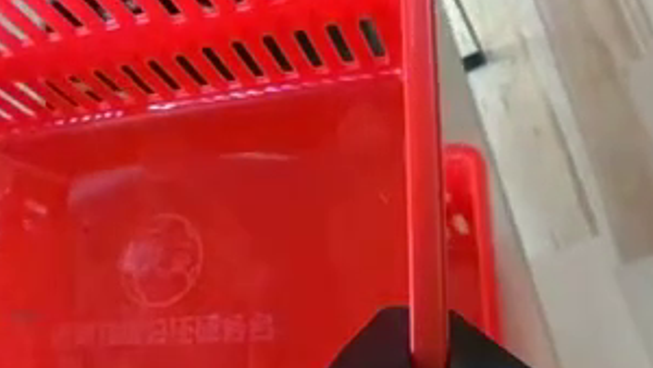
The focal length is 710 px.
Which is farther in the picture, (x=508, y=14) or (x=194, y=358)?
(x=508, y=14)

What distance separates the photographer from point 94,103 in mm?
202

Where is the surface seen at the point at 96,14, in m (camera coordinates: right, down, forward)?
(-0.053, -0.039, 0.170)

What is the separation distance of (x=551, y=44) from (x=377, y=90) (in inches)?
12.01

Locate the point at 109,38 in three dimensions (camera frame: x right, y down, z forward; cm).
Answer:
(-5.2, -3.5, 17.7)

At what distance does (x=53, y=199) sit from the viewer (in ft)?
0.69

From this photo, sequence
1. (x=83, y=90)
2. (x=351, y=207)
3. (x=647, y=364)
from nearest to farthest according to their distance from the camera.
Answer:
(x=351, y=207), (x=83, y=90), (x=647, y=364)

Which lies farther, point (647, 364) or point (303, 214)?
point (647, 364)

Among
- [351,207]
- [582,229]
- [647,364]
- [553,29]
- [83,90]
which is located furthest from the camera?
[553,29]

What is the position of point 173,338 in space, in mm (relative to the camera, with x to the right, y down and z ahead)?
(-39, 40, 183)

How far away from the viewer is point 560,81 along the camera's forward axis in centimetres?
43.6

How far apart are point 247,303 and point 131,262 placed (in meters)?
0.04

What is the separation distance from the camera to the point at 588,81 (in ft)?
1.40

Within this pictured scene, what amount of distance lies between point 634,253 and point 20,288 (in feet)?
1.01

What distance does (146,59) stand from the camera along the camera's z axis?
184 millimetres

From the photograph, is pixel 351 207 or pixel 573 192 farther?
pixel 573 192

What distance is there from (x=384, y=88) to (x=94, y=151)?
0.09 meters

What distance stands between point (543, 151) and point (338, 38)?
0.28m

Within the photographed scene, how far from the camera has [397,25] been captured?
165 millimetres

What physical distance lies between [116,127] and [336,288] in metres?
0.08

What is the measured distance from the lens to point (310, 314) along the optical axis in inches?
6.71

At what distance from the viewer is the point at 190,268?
187mm

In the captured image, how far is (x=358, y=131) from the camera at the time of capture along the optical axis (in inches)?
7.10
